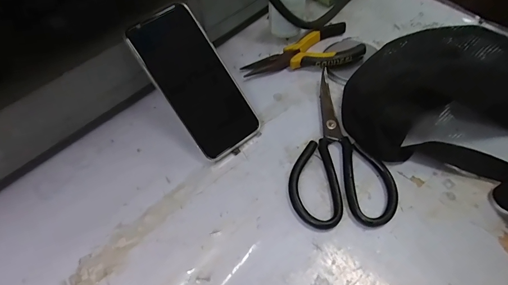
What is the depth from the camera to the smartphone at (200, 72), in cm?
35.0
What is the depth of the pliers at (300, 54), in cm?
42.7
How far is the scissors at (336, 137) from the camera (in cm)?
35.7
